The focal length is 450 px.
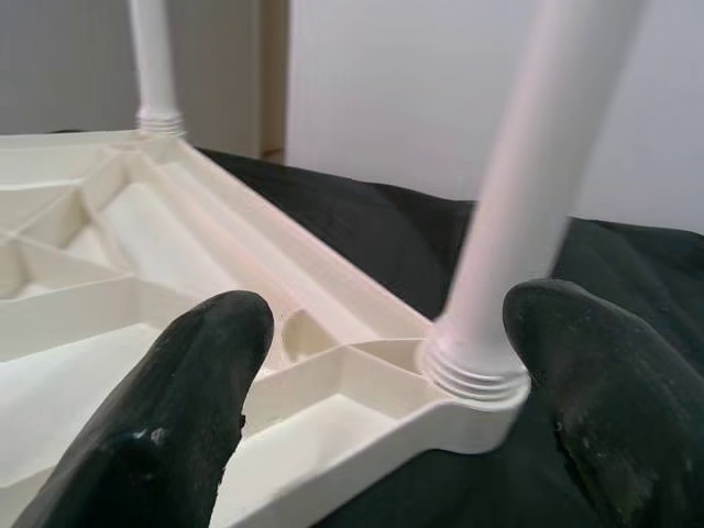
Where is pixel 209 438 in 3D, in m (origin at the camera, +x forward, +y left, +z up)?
(0.066, 0.021, -0.027)

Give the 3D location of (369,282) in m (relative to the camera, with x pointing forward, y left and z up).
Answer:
(0.247, -0.010, -0.014)

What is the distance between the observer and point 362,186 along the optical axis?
19.23 inches

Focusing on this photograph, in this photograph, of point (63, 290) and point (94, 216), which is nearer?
point (63, 290)

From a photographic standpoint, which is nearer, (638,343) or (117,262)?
(638,343)

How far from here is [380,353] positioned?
21.2 cm

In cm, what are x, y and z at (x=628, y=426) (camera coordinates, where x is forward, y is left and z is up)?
(6.2, -3.9, -2.4)

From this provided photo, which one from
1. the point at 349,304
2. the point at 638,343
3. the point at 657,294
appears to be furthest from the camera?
the point at 657,294

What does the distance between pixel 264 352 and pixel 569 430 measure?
0.200 ft

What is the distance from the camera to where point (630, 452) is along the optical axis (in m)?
0.062

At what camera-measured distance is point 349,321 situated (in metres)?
0.242

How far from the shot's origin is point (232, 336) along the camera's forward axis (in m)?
0.080

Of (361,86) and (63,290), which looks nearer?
(63,290)

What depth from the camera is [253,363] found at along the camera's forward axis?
0.293 ft

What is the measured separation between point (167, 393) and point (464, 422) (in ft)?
0.489

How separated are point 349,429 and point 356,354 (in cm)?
3.1

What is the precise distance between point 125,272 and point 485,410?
19.5 centimetres

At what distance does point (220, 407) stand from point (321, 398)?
0.127 metres

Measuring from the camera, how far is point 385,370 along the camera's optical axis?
0.622 ft

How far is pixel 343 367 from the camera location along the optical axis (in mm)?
196

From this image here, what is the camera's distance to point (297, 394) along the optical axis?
7.25 inches

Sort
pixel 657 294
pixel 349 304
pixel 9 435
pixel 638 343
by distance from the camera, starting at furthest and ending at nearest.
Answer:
pixel 657 294 > pixel 349 304 > pixel 9 435 > pixel 638 343

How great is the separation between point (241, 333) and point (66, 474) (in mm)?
34
